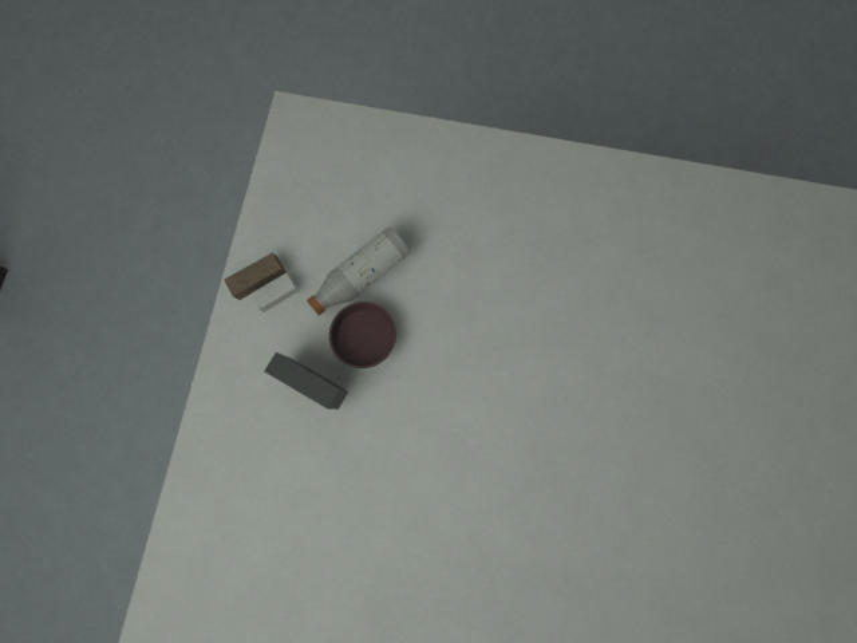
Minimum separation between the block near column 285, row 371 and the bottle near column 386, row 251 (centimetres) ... 7.6
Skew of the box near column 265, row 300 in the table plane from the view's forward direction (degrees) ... 63
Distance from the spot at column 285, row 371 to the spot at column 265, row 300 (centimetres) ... 13.5
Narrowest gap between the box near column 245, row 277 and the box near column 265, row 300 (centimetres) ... 0.7
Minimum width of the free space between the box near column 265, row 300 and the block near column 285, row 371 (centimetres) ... 8.6
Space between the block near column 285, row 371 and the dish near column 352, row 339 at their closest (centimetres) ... 3.3
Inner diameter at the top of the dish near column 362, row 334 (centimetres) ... 9.3
